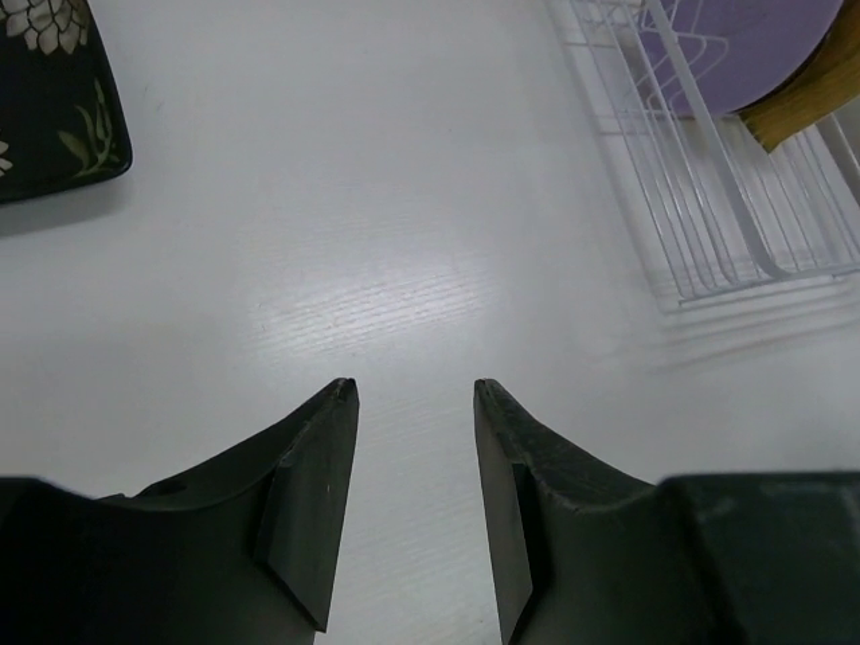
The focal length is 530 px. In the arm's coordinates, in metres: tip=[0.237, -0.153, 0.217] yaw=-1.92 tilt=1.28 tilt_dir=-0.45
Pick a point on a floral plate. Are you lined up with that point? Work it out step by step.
Floral plate: at (63, 135)
Where the gripper would land if lowered straight down: (320, 470)
Error right in the picture ≈ -0.181 m
Error up in the picture ≈ 0.200 m
Picture right, in the arm's axes = (cos(yaw), sin(yaw)) = (cos(-1.92), sin(-1.92)) = (-0.342, -0.940)
Picture up, in the arm's axes = (-sin(yaw), cos(yaw)) = (0.940, -0.342)
Move = error right · picture right + error up · picture up = -0.181 · (-0.342, -0.940) + 0.200 · (0.940, -0.342) = (0.250, 0.102) m
Goal = tip + move = (0.237, -0.153) + (0.250, 0.102) = (0.487, -0.051) m
Length of the move = √(0.250² + 0.102²) = 0.270 m
Lined up (within 0.02 m)? 0.270 ≥ 0.02, so no
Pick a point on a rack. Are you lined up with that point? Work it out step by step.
Rack: at (739, 218)
Where the gripper would land if lowered straight down: (320, 470)
Error right in the picture ≈ 0.285 m
Error up in the picture ≈ 0.182 m
Picture right, in the arm's axes = (cos(yaw), sin(yaw)) = (cos(-1.92), sin(-1.92)) = (-0.342, -0.940)
Picture up, in the arm's axes = (-sin(yaw), cos(yaw)) = (0.940, -0.342)
Move = error right · picture right + error up · picture up = 0.285 · (-0.342, -0.940) + 0.182 · (0.940, -0.342) = (0.074, -0.330) m
Goal = tip + move = (0.237, -0.153) + (0.074, -0.330) = (0.311, -0.483) m
Length of the move = √(0.074² + (-0.330)²) = 0.338 m
Lined up (within 0.02 m)? 0.338 ≥ 0.02, so no
